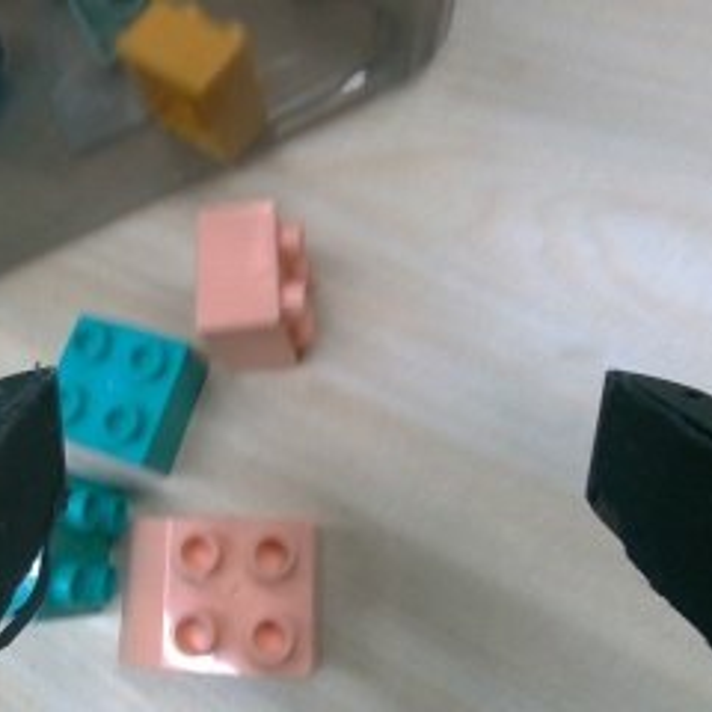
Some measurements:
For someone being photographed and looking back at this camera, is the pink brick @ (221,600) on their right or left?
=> Right
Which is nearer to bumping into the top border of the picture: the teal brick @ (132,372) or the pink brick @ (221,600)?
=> The teal brick
